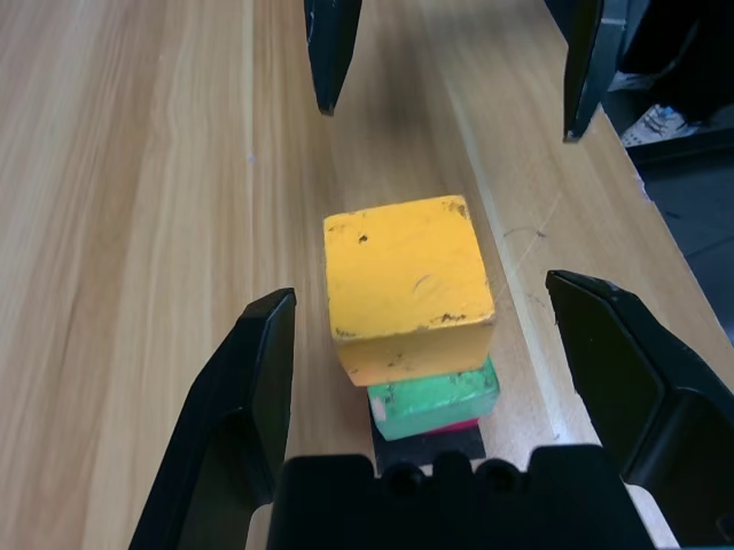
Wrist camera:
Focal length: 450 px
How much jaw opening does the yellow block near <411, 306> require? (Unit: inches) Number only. 1.5
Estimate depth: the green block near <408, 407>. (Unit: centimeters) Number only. 14.0
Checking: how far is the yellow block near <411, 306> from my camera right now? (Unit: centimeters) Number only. 11.0
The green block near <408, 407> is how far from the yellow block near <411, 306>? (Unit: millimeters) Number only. 45
